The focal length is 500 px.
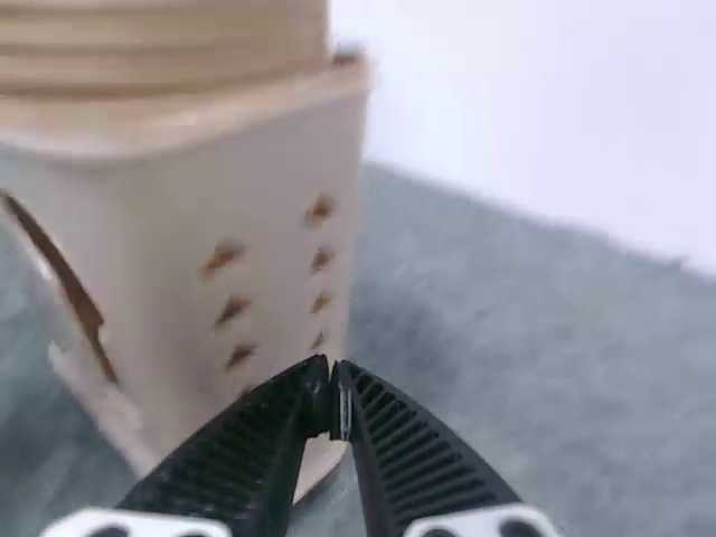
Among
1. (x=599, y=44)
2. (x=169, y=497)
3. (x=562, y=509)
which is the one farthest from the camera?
(x=599, y=44)

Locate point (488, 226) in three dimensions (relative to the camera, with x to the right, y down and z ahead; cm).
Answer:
(9.1, -3.3, 38.1)

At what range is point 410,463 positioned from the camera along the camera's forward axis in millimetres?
90

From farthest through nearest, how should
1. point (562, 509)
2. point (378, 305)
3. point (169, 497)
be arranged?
point (378, 305) > point (562, 509) > point (169, 497)

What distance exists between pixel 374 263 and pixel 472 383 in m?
0.102

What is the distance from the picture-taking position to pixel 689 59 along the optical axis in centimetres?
37.2

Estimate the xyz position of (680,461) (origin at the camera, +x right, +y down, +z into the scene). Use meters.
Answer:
(0.161, 0.099, 0.260)

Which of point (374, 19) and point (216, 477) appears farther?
point (374, 19)

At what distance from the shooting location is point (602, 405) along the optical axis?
27.7cm

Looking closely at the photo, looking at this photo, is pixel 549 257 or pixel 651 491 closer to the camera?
pixel 651 491

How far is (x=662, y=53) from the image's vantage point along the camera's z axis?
1.238 ft

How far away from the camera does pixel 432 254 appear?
1.137ft

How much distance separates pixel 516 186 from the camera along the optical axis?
0.472 meters

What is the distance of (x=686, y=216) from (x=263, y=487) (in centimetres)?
44.0

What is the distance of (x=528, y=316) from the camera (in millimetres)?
318

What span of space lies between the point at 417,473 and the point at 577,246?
33.5cm

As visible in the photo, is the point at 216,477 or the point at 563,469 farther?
the point at 563,469

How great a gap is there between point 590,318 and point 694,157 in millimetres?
178

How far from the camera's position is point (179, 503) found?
7.9 centimetres

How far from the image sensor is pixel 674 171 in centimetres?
40.5

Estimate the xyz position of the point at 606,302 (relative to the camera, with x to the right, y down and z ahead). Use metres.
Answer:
(0.161, 0.022, 0.342)

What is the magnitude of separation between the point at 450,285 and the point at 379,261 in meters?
0.049
